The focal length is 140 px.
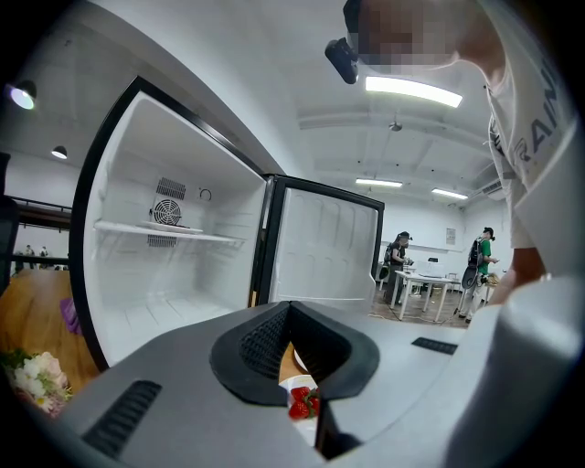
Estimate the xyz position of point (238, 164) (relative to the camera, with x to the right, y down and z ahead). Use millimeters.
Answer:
(-130, -174, 313)

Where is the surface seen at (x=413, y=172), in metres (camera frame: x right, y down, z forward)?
(3.514, -1.774, 2.965)

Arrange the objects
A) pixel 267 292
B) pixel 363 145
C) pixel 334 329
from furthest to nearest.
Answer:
1. pixel 363 145
2. pixel 267 292
3. pixel 334 329

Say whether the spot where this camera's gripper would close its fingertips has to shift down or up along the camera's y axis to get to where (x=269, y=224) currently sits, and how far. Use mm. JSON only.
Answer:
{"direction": "up", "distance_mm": 83}

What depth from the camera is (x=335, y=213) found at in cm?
43.6

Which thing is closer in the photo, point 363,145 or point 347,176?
point 363,145

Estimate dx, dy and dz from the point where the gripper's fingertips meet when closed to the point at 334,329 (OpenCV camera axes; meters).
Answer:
(0.016, -0.001, -0.045)

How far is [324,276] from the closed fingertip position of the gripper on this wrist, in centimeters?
34.4

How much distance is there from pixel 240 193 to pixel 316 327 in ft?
1.478

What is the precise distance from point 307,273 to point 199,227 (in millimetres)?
398

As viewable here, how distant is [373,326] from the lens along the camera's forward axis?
0.061 m

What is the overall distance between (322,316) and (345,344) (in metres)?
0.025

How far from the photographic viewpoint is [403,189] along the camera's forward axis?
3.642m

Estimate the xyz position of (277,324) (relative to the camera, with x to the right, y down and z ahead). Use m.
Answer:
(-0.009, 0.062, 0.085)

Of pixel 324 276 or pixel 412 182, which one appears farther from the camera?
pixel 412 182

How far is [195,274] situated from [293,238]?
37.6 centimetres

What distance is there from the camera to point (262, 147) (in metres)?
1.579

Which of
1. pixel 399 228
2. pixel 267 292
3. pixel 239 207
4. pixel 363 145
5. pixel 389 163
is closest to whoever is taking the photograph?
pixel 267 292

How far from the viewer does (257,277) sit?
0.401 m

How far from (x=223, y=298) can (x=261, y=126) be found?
189.2 centimetres

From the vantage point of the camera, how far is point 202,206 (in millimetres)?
432

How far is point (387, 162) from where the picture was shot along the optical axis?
9.774ft

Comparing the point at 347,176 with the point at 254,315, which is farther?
the point at 347,176

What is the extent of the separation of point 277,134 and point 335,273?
2.183 m

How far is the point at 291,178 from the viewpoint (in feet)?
1.329

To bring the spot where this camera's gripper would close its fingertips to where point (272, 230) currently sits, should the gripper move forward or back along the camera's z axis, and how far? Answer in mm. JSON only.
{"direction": "forward", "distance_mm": 285}

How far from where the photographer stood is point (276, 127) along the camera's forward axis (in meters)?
1.765
